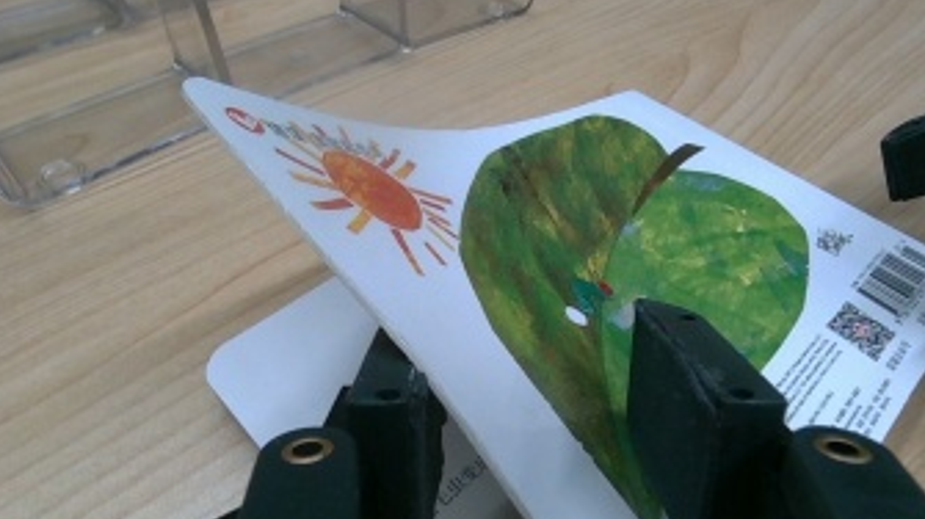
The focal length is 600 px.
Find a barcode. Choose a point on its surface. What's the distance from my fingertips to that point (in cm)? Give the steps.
Where the fingertips would meet: pixel (528, 357), depth ~ 11.4 cm
Barcode: pixel (898, 280), depth ~ 18.2 cm
Forward = object depth - fingertip depth = 18.2 - 11.4 = 6.8 cm
Right of the fingertips ~ 11.9 cm
Down from the fingertips ~ -1.9 cm
Straight-line distance = sqrt(forward**2 + right**2 + down**2) = sqrt(6.8**2 + 11.9**2 + (-1.9)**2) = 13.8 cm
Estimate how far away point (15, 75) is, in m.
0.24
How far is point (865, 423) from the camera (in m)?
0.15
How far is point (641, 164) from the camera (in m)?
0.19
